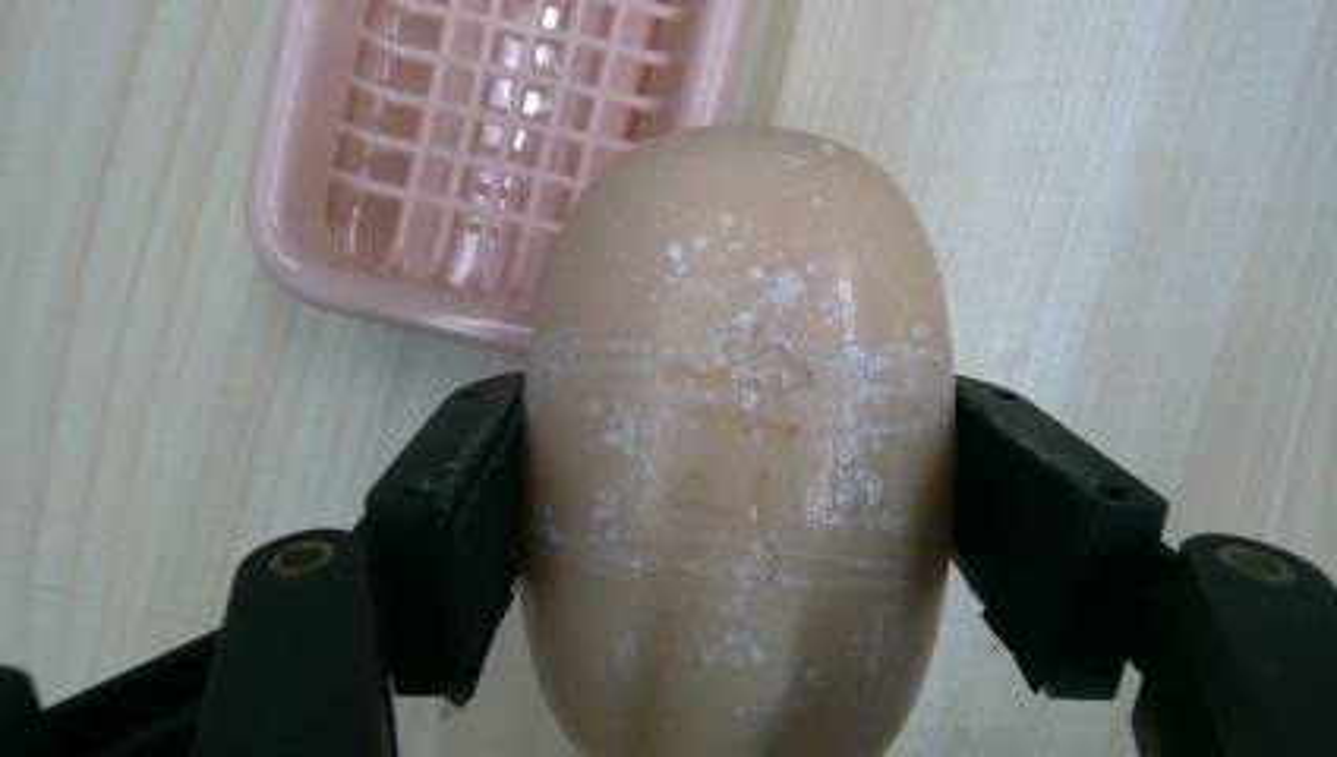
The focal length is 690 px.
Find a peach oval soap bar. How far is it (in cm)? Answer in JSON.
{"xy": [739, 452], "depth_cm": 7.1}
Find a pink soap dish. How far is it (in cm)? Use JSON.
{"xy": [458, 105], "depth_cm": 14.7}
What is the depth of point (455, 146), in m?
0.148
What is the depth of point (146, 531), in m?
0.166
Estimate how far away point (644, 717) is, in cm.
7.3
